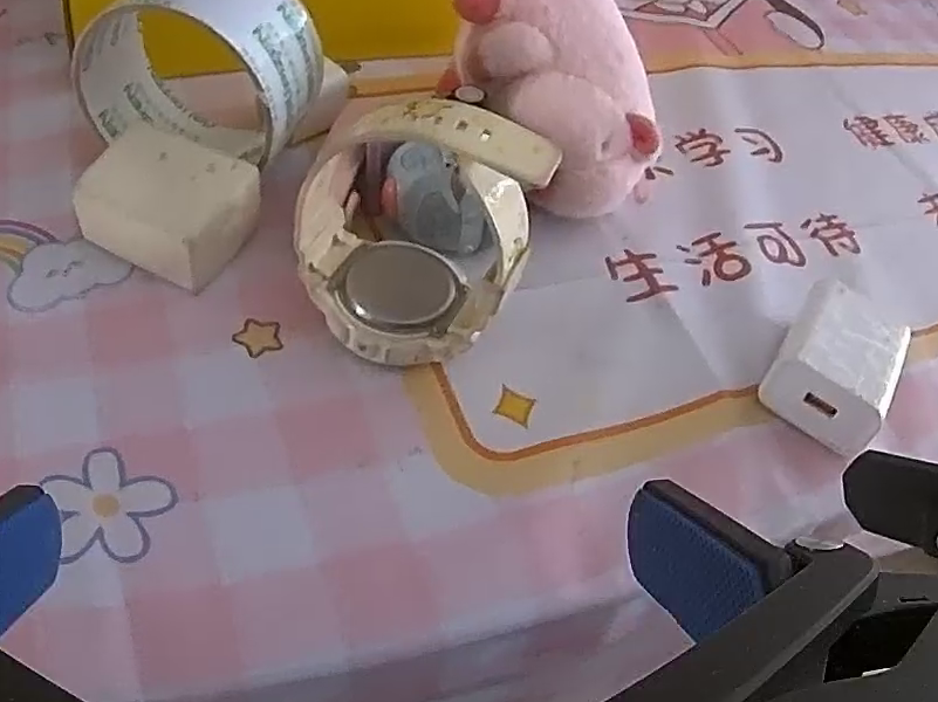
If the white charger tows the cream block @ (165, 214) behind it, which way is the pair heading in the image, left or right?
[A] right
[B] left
[A] right
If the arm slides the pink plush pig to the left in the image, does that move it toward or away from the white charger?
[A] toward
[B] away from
[B] away from
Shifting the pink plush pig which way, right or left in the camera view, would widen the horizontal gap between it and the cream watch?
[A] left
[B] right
[B] right
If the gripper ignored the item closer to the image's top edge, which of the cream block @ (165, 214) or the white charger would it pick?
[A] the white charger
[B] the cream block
[A] the white charger
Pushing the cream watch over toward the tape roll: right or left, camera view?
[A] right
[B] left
[B] left
